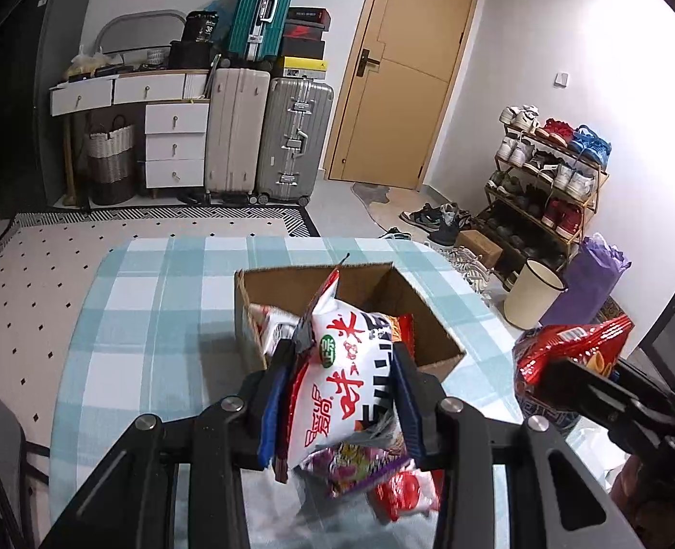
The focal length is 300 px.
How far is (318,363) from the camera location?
0.10m

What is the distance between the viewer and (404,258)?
2.078 feet

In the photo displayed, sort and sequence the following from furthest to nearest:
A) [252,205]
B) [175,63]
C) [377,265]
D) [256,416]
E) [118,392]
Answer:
[252,205] > [175,63] > [377,265] > [118,392] > [256,416]

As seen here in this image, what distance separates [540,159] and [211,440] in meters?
1.88

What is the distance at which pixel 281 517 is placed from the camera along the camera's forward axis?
0.20 metres

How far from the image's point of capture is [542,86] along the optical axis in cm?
137.6

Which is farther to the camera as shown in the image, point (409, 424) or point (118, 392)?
point (118, 392)

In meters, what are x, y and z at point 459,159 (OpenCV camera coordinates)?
(1.043, -0.979, 2.258)

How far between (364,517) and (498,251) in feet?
5.43

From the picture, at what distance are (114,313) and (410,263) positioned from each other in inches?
22.11

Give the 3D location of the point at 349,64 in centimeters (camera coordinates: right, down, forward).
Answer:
(8.2, -152.3, 176.5)

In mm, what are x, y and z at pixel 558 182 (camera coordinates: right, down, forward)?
(1156, -481, 1185)

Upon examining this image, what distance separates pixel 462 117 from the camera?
84.89 inches

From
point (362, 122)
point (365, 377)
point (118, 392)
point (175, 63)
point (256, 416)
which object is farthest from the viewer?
point (362, 122)

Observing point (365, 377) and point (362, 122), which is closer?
point (365, 377)

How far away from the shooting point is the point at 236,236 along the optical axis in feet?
4.56

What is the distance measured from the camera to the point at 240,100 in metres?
1.30

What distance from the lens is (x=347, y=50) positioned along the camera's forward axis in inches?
66.63

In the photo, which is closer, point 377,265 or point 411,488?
point 411,488

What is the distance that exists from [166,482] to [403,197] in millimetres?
2508

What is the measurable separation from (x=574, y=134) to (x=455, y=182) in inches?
50.95

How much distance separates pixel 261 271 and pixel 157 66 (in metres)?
1.65

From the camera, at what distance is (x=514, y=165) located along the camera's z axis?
1.43 metres
